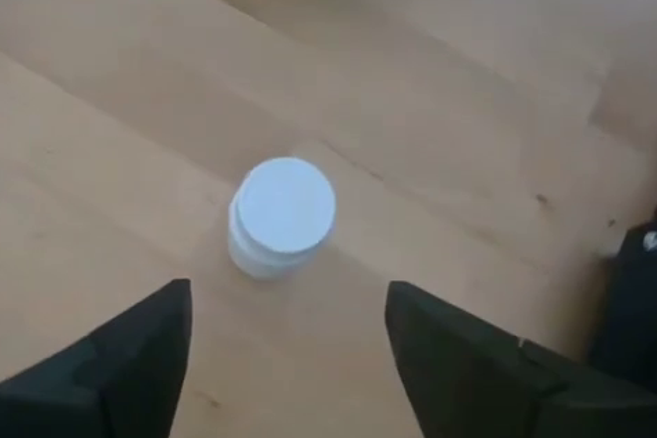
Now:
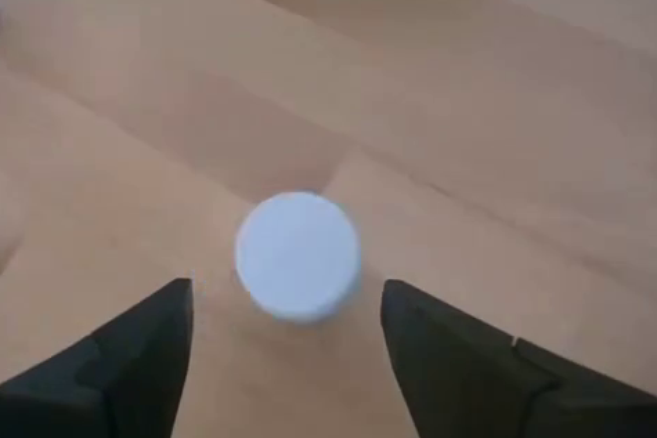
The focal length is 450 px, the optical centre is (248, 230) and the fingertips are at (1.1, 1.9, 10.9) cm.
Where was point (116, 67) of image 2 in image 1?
[85, 48]
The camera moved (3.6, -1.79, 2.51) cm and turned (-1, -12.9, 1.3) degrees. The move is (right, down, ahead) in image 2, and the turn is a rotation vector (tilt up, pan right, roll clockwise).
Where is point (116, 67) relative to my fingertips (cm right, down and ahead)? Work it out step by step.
In image 1: (85, 48)
Lens distortion: small
Without the rotation = (85, 48) rotated by (1, 12.9, -1.3) degrees = (188, 51)
Disparity in x = 188 - 116 = 72 px
Pixels from centre = 188 - 248 = -60 px
Depth = (focal length * move right - pixels from centre * move ahead) / disparity = (450 * 3.6 - (-60) * 2.51) / 72 = (1620 - (-150.6)) / 72 = 1770.6 / 72 = 24.6 cm
Right of the camera = (x - centre x) * depth / focal length = (116 - 248) * 24.6 / 450 = -7.2 cm
Down from the camera = (y - centre y) * depth / focal length = (67 - 230) * 24.6 / 450 = -8.9 cm
From the fingertips = (right, down, depth) - fingertips = (-7.2, -8.9, 24.6) - (1.1, 1.9, 10.9) = (-8.3, -10.8, 13.7) cm
Between the fingers? no
